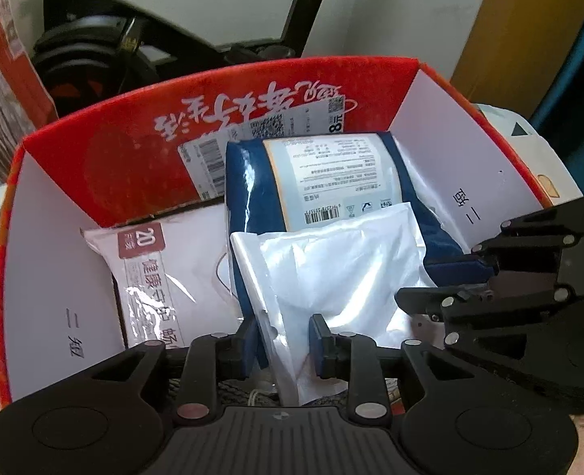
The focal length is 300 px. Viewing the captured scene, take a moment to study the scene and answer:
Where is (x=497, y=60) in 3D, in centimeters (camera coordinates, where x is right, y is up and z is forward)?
(42.6, 37.0, 43.5)

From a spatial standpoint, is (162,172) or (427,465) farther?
(162,172)

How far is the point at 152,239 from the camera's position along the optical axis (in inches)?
6.88

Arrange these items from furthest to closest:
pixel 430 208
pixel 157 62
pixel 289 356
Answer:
pixel 157 62 > pixel 430 208 > pixel 289 356

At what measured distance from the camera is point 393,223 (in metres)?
0.19

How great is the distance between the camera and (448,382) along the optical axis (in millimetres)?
65

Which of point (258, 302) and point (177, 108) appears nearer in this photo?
point (258, 302)

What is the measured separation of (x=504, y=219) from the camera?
178 mm

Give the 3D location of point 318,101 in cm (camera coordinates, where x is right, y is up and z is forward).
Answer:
(2.0, 10.1, 20.9)

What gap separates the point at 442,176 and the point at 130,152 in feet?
0.78

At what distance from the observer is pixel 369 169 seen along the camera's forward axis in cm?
20.3

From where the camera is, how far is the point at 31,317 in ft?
0.32

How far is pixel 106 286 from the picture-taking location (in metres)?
0.18

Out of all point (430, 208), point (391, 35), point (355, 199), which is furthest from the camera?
point (391, 35)

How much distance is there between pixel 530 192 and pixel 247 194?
0.625 feet

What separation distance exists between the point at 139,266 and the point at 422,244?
0.19 metres

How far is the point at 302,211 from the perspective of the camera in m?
0.19

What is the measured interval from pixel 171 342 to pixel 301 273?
0.262ft

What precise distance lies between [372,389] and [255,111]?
0.608 ft

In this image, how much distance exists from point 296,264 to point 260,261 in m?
0.02

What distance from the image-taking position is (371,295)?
0.17m

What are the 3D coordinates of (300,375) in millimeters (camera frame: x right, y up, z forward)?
(5, -70, 143)

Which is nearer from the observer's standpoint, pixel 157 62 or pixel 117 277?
pixel 117 277
